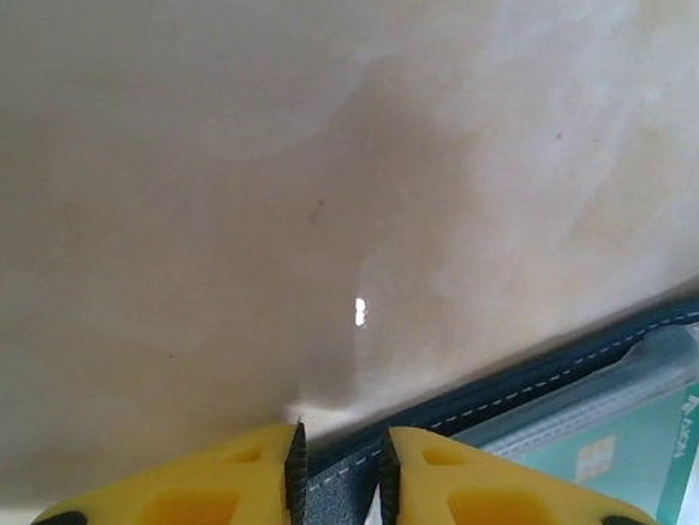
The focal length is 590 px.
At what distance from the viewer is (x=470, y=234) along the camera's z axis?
9.2cm

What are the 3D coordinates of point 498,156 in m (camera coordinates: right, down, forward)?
(0.022, -0.016, 0.087)

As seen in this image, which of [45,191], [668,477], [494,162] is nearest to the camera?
[45,191]

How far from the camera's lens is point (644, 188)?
10.2 centimetres

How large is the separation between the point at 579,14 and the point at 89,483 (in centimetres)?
9.8

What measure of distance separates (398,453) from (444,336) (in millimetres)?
26

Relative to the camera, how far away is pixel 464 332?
0.10 metres

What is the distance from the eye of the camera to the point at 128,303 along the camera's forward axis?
0.08 m

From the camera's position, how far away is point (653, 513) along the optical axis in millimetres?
134

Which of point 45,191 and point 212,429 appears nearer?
point 45,191

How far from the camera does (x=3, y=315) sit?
2.79 inches

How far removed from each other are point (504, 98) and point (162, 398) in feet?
0.21

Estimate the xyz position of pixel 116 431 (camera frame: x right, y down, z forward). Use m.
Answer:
(-0.034, 0.025, 0.086)

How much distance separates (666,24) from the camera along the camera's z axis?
8.6 centimetres

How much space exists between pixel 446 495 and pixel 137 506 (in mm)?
36

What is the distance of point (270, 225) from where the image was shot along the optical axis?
7.8 centimetres

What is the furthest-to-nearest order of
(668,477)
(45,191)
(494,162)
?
(668,477) > (494,162) > (45,191)

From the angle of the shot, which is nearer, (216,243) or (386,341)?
(216,243)

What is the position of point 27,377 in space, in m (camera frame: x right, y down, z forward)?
(-0.042, 0.015, 0.076)

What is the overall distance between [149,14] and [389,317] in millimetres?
56

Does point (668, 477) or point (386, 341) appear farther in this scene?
point (668, 477)

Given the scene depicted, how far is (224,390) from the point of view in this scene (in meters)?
0.09

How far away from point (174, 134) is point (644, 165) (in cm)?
7.7
